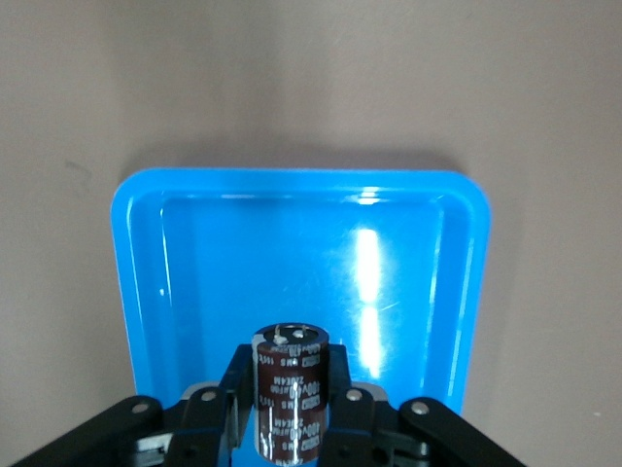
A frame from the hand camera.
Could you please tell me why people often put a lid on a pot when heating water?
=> A lid keeps heat and steam in, so the water boils sooner.
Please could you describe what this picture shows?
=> A black two-fingered gripper is holding a dark cylindrical capacitor with pale printing in front of a shiny blue tray on a plain greyish-beige surface.
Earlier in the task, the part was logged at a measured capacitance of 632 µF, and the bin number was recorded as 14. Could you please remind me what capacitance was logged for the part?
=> 632 µF
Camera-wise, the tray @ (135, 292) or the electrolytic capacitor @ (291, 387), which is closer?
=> Of the tray @ (135, 292) and the electrolytic capacitor @ (291, 387), the one in front from the camera's view is the electrolytic capacitor.
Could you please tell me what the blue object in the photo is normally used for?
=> Holding or carrying small items
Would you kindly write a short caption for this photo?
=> A gripper holds a brown capacitor over a blue tray.
